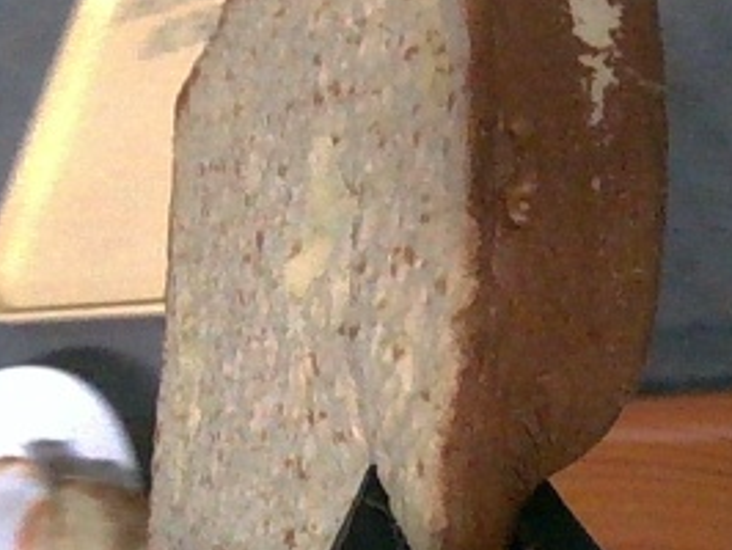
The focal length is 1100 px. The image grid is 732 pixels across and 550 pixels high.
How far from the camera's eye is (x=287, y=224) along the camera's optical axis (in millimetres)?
127

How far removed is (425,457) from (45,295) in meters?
0.496

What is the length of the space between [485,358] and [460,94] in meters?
0.020

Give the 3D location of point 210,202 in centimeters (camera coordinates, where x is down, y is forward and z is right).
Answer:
(-1.1, 15.7, -2.2)

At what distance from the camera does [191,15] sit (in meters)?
0.597

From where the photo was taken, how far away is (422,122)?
0.295ft

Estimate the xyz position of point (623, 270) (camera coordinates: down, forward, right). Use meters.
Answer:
(0.000, 0.089, 0.021)

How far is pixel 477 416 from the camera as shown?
8.2 cm

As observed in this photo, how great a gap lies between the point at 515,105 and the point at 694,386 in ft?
0.843

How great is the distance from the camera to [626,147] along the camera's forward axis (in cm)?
8.9

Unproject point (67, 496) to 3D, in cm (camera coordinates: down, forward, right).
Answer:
(7.8, 39.0, -10.5)

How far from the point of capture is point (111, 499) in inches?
15.46

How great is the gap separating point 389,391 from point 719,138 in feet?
0.944

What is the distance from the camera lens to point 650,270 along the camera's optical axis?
0.301 ft

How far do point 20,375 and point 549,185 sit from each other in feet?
1.444

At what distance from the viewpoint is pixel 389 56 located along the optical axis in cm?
9.8

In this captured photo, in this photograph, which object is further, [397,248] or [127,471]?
[127,471]

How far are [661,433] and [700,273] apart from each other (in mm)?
53

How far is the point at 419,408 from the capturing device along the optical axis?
0.284 feet
